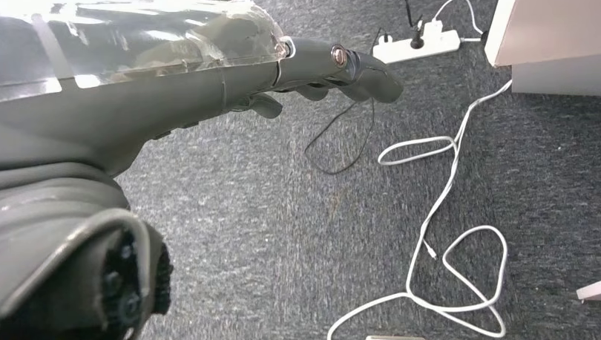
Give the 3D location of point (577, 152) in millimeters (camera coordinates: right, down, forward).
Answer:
(669, -42, 769)

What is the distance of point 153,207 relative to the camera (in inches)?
33.96

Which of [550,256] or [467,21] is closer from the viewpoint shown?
[550,256]

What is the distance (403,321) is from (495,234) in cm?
28.9

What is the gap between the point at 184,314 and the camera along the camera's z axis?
0.762 m

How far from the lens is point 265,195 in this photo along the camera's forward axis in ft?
2.723

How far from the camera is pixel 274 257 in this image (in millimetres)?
775

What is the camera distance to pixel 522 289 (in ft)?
2.259

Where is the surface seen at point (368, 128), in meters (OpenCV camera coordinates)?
(0.182, -0.113, 0.860)

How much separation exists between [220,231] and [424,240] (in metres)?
0.495

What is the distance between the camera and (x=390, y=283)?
2.378ft

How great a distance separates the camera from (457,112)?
84.5cm

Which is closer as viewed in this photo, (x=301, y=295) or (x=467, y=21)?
(x=301, y=295)

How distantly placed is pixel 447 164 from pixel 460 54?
34.2 centimetres

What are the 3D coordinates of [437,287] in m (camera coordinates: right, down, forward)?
(0.303, 0.260, 0.710)

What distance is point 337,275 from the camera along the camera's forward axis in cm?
74.4

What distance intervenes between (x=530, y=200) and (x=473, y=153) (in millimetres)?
164

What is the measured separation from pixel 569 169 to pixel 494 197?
190 mm

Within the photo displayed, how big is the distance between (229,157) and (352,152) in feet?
1.095

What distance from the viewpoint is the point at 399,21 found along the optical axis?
1.012 meters
